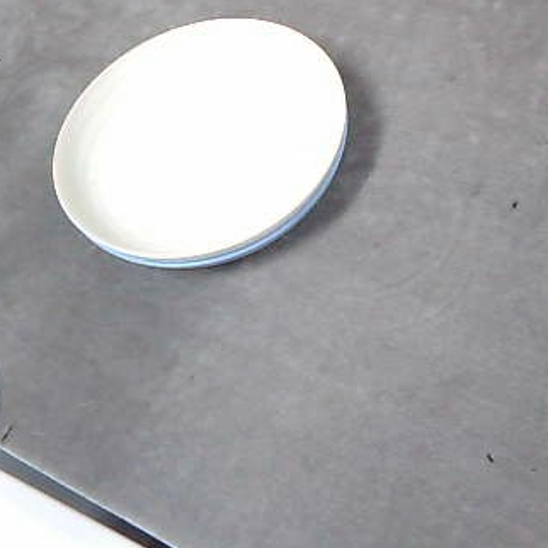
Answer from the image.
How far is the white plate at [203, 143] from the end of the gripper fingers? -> 41.4cm
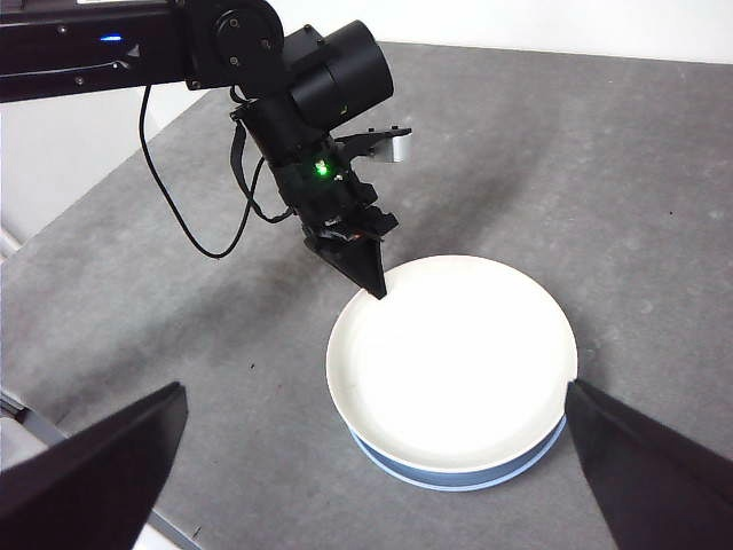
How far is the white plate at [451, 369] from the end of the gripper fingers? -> 33.2cm
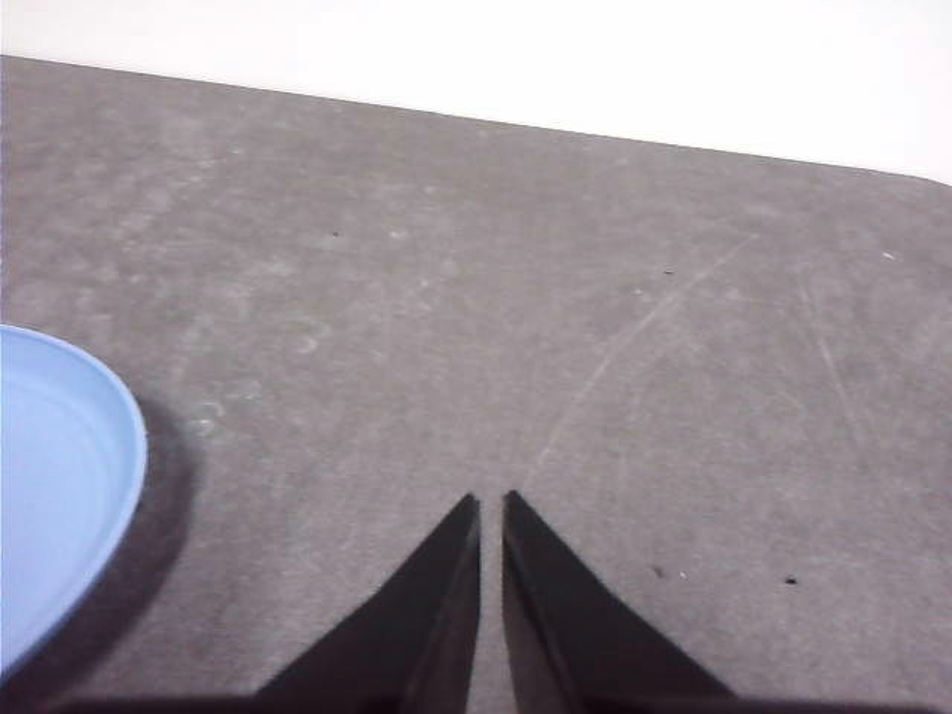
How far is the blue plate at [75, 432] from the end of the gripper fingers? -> 21.1cm
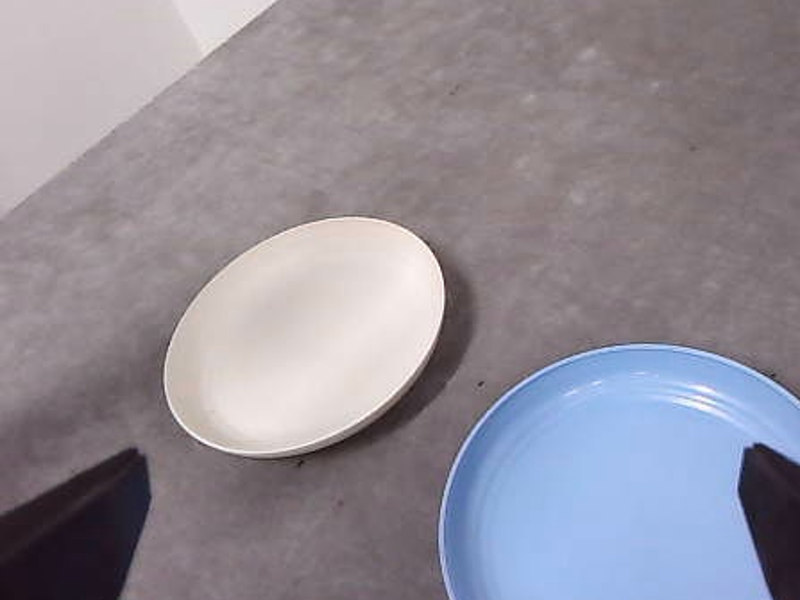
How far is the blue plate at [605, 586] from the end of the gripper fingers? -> 30.8cm
